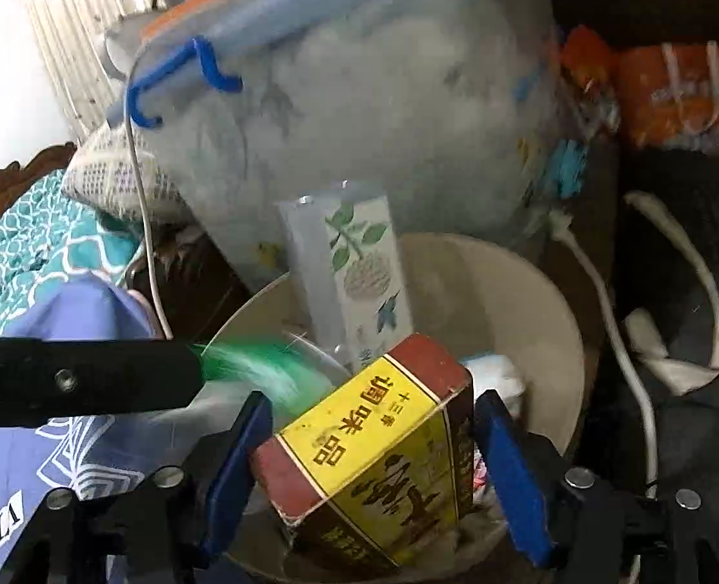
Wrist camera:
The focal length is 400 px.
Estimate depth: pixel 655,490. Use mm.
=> 248mm
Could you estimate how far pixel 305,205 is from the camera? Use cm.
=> 19.5cm
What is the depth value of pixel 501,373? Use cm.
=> 22.2cm
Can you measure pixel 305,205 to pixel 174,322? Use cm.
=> 43.0cm
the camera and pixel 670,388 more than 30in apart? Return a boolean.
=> false
